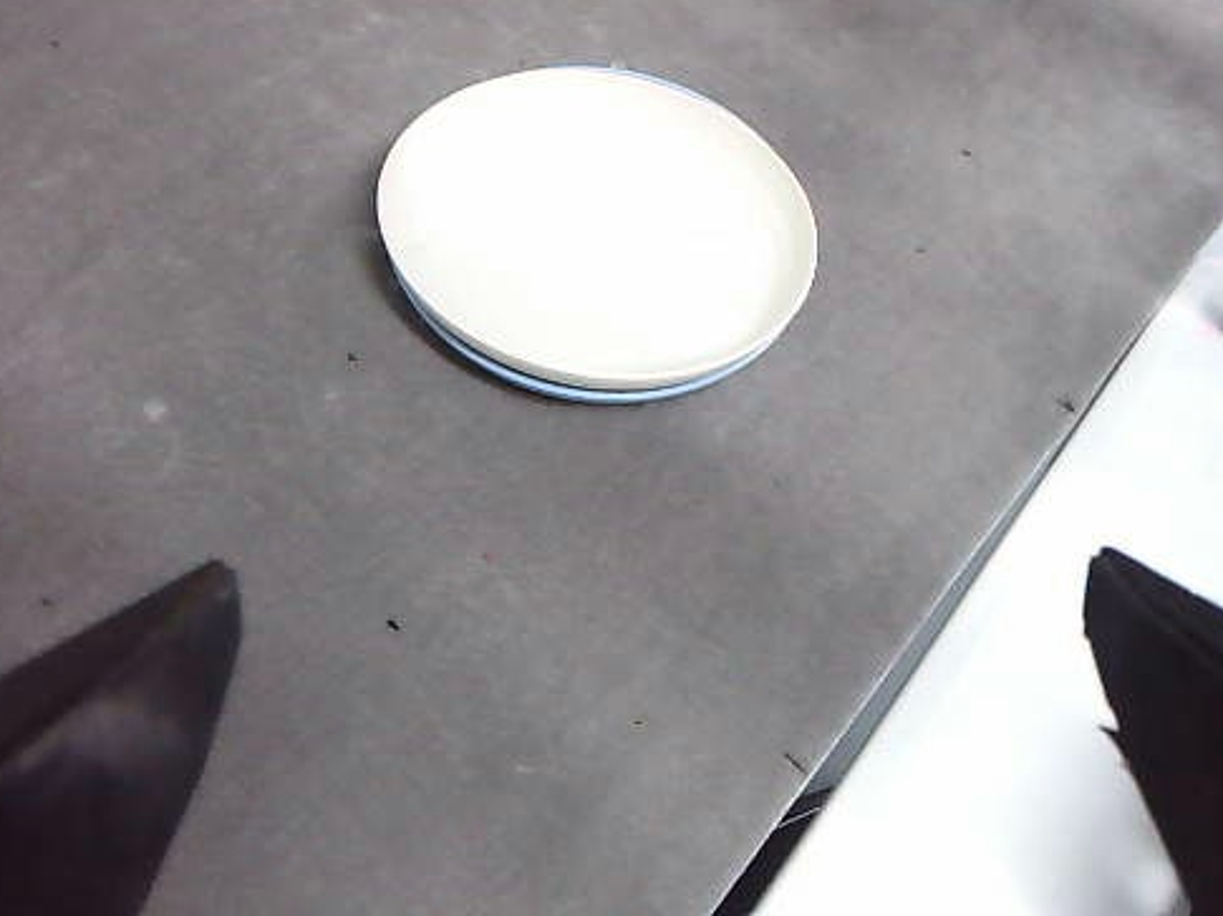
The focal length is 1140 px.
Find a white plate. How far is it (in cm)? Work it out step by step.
Location: (588, 220)
Endpoints: (382, 229), (813, 229)
Span in pixels = 813 - 382 = 431 px
Physical span ≈ 20.2 cm
Distance = focal length · physical span / span in pixels = 1140 · 20.2 / 431 = 53.4 cm
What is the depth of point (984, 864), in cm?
41.9
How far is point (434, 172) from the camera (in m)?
0.542
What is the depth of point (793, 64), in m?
0.655
